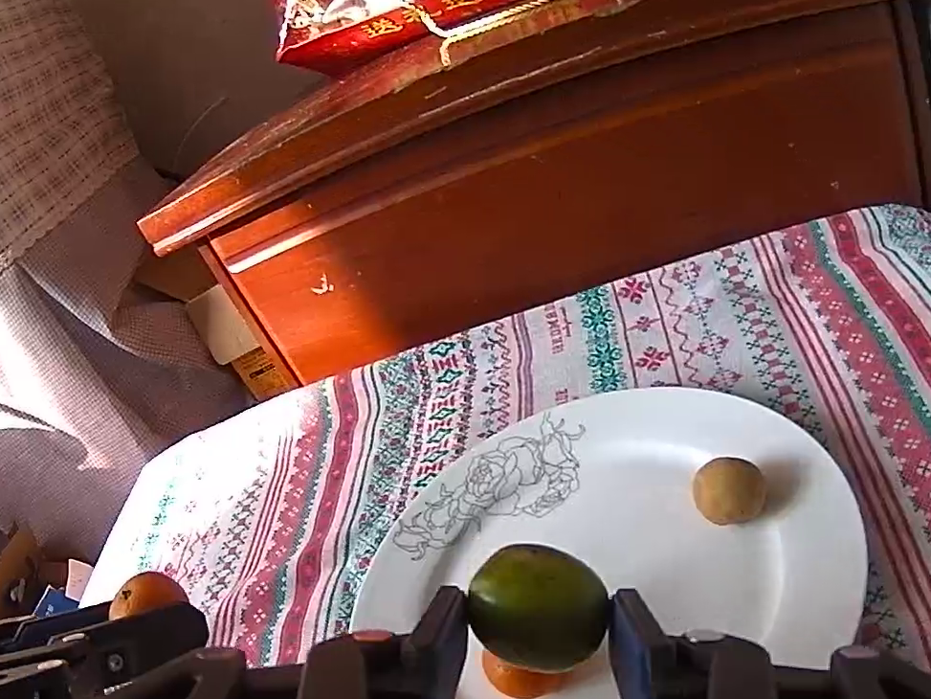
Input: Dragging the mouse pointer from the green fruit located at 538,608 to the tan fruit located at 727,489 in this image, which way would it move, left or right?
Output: right
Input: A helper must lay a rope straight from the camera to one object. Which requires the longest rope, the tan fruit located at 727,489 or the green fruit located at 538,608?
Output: the tan fruit
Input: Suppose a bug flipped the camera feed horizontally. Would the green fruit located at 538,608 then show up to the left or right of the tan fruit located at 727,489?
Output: right
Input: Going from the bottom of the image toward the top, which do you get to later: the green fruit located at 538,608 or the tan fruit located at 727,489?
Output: the tan fruit
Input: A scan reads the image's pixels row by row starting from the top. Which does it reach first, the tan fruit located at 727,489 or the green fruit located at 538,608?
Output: the tan fruit
